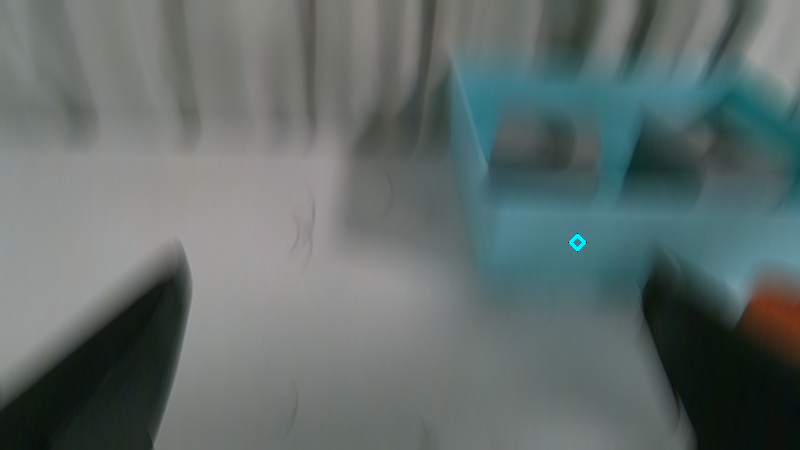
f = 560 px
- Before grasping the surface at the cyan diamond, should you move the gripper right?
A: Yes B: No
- A: Yes
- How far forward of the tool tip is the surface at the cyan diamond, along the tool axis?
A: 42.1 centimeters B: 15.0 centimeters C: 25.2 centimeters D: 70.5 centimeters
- C: 25.2 centimeters
